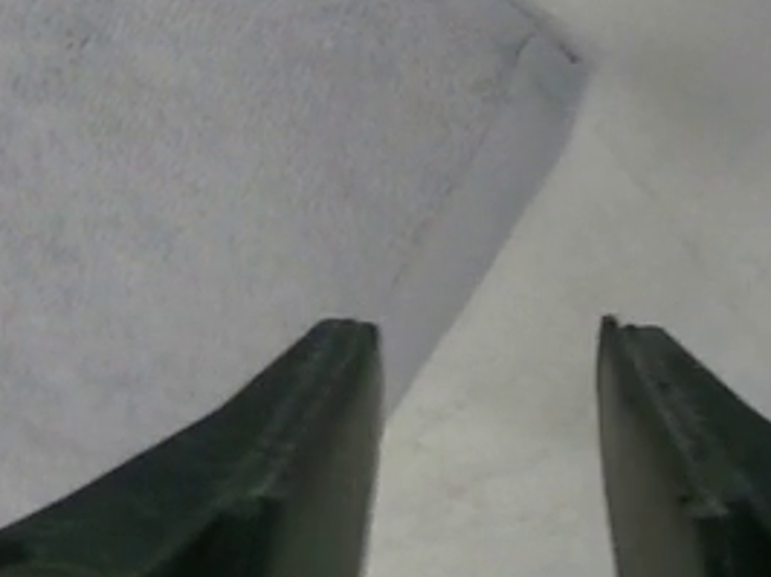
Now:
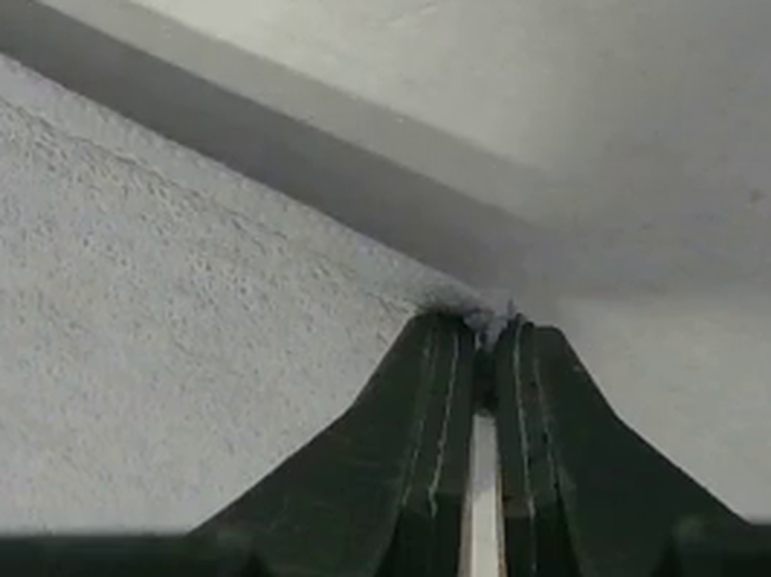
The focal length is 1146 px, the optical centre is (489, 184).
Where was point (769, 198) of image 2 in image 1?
out of view
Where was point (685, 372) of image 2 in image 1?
[566, 56]
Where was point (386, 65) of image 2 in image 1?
out of view
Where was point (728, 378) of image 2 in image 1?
[598, 62]
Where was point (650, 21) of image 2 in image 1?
out of view
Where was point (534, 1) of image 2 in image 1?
out of view
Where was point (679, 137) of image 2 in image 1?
out of view
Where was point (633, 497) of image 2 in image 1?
on the gripper
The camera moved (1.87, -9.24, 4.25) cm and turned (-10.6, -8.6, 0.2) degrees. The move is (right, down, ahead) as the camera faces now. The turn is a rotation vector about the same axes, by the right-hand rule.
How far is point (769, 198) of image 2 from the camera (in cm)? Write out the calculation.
In image 1: out of view, so can't triangulate
Depth by eye ≈ 14.7 cm
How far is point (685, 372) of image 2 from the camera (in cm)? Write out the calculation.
In image 1: (566, 56)
Lens distortion: small
Without the rotation = (566, 56) rotated by (10.6, 8.6, -0.2) degrees = (748, -172)
Parallax in y = -172 − 372 = -544 px
Pixels from centre = -172 − 184 = -356 px
Depth = (focal length × move down − pixels from centre × move ahead) / parallax = (1146 × (-9.24) − (-356) × 4.25) / (-544) = (-10589.04 − (-1513)) / (-544) = -9076.04 / (-544) = 16.7 cm
